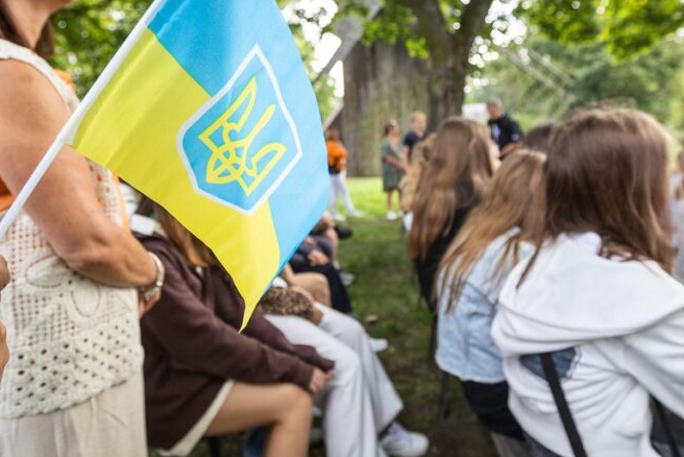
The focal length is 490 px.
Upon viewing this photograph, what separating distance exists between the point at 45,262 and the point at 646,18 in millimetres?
10360

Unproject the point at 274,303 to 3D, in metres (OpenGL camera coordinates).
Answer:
(-0.35, -0.37, -2.48)

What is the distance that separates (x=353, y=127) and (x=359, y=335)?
17.6 metres

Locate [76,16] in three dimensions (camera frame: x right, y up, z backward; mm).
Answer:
(-3918, 3128, -6647)

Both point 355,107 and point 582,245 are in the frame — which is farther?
point 355,107

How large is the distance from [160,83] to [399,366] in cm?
336

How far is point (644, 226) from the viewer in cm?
174

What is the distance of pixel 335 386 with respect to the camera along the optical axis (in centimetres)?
227

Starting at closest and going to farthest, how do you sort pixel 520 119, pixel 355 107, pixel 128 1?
pixel 128 1, pixel 355 107, pixel 520 119

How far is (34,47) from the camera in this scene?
4.17 ft

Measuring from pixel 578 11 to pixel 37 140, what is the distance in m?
9.82

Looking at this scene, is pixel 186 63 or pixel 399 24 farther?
pixel 399 24

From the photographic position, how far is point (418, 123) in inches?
384

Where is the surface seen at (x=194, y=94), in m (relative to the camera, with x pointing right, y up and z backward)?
(-0.26, 0.24, -0.82)

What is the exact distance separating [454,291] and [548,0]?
27.5ft

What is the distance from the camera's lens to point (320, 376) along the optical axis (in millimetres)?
2078

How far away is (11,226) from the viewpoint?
1.07 m

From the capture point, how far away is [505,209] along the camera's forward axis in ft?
7.83

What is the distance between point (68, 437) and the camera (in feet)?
3.89

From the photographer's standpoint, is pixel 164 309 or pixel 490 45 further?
pixel 490 45

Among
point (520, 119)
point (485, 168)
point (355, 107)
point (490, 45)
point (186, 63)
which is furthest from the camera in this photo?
point (520, 119)

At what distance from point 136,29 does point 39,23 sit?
0.76m

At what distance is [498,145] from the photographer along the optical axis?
29.9 ft
